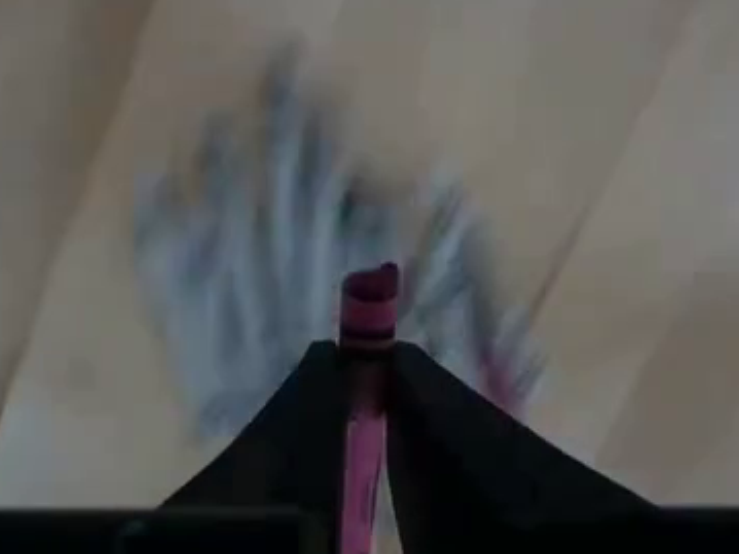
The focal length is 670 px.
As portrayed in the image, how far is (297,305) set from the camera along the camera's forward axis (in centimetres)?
17.9

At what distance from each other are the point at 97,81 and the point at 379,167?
0.243 ft

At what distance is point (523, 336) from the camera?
8.29 inches

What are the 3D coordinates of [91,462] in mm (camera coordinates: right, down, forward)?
(-80, 53, 186)

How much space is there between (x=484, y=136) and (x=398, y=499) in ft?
0.376

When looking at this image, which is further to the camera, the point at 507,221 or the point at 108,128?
the point at 507,221

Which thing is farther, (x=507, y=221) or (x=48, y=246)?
(x=507, y=221)

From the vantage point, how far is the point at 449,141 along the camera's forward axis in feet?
0.596

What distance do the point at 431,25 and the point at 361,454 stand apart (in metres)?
0.113

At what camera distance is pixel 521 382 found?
215 millimetres

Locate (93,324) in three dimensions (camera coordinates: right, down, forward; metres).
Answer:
(-0.073, 0.013, 0.172)

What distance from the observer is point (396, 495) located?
98 mm

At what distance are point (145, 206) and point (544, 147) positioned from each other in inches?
4.31

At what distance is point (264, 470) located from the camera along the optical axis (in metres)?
0.064

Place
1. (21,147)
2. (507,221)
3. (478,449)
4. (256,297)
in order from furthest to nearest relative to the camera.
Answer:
(507,221), (256,297), (21,147), (478,449)

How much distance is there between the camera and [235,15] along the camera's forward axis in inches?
6.11

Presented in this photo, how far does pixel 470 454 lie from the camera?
70 mm

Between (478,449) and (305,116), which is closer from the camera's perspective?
(478,449)

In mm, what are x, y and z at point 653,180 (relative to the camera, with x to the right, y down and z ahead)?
(83, -29, 204)

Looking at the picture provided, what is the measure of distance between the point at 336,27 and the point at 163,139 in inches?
2.00

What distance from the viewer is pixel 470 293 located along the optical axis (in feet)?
0.638

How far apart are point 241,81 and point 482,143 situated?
67mm

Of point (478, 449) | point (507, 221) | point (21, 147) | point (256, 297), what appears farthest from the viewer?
point (507, 221)
